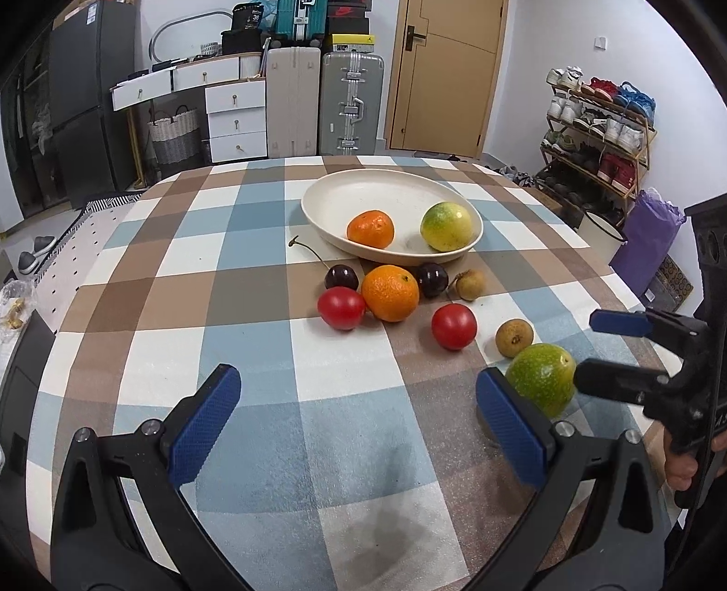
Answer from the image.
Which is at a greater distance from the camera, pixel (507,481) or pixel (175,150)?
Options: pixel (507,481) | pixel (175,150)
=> pixel (175,150)
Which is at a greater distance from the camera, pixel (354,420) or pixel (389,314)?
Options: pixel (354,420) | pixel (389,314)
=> pixel (389,314)
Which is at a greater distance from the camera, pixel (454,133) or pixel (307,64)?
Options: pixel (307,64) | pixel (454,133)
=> pixel (454,133)
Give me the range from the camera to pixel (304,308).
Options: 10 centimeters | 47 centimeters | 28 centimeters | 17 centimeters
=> 28 centimeters
